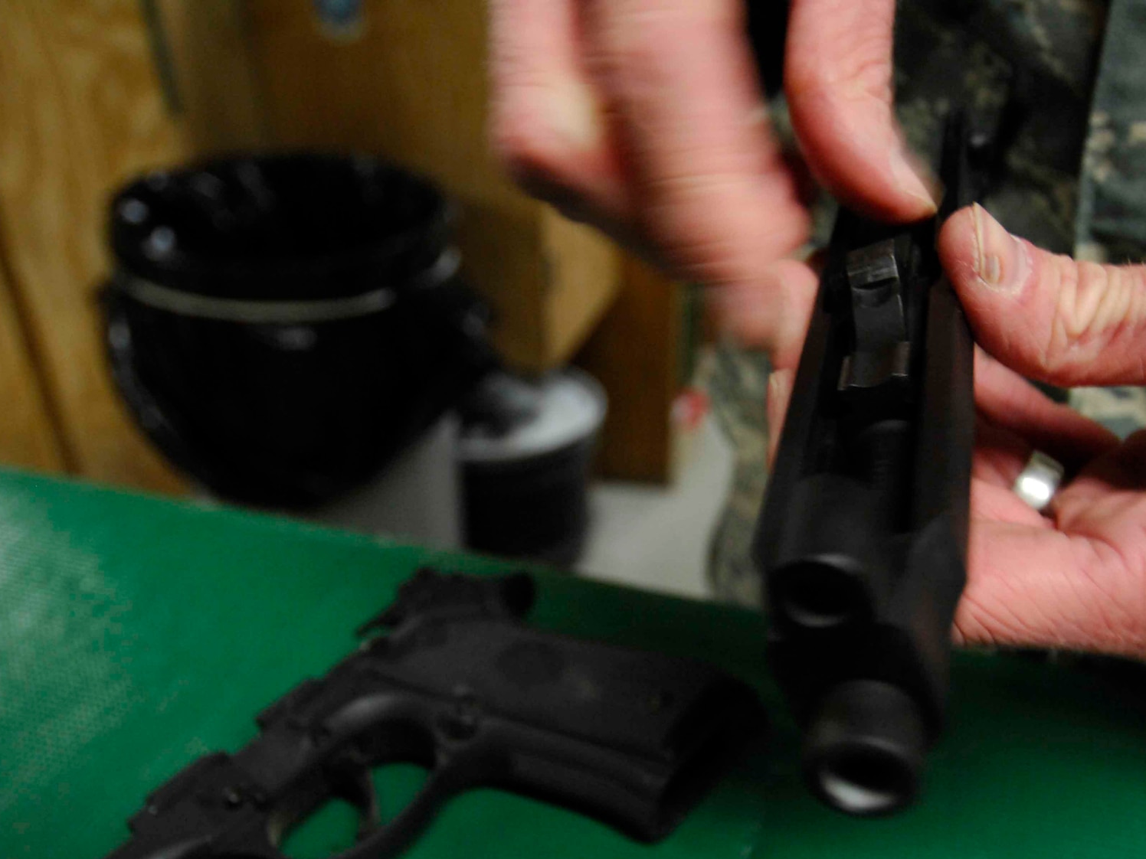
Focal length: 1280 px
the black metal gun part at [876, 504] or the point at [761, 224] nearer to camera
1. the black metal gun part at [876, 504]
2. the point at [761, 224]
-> 1
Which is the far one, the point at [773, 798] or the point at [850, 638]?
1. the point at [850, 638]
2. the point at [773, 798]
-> 2
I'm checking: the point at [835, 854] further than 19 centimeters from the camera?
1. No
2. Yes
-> 2
